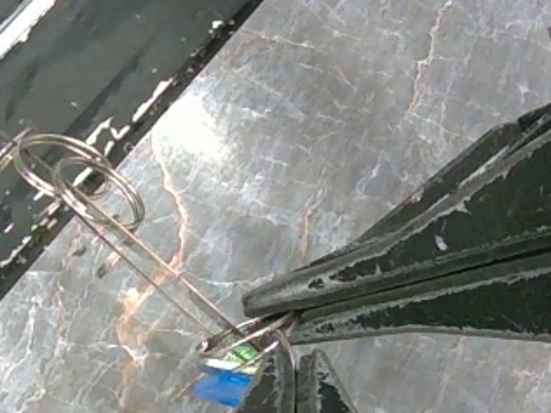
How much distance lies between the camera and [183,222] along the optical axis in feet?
1.17

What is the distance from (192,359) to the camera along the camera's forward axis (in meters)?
0.35

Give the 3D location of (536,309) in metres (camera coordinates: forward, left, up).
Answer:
(0.126, -0.045, -0.018)

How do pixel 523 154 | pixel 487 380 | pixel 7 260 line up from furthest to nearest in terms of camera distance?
pixel 487 380, pixel 7 260, pixel 523 154

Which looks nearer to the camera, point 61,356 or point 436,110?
point 61,356

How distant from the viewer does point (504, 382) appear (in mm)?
401

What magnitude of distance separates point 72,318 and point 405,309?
234mm

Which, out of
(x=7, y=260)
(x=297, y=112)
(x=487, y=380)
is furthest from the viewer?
(x=487, y=380)

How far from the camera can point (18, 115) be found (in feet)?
1.11

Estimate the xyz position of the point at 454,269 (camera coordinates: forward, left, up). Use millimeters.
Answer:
(135, -32, -11)

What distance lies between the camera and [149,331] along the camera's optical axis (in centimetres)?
34.9

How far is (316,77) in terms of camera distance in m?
0.38

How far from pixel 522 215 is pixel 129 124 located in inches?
9.98

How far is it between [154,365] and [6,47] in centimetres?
15.4

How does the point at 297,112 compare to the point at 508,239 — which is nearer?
the point at 508,239

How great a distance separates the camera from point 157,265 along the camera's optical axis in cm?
35.2

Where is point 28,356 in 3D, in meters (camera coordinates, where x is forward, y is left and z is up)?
(0.334, 0.109, -0.067)

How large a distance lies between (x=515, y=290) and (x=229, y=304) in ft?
0.80

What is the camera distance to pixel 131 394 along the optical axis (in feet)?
1.14

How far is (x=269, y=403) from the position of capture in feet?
0.36

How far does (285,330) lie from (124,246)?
0.20m

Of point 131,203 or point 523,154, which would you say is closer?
point 523,154
